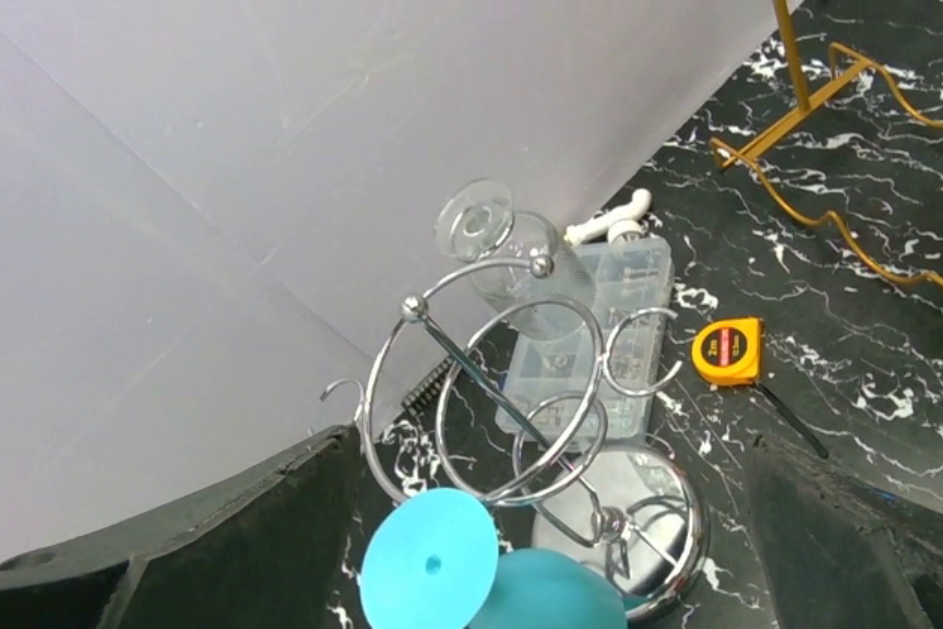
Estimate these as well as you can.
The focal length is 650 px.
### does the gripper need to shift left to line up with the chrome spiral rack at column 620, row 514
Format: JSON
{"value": false}

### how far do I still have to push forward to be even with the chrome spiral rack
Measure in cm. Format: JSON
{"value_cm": 15.9}

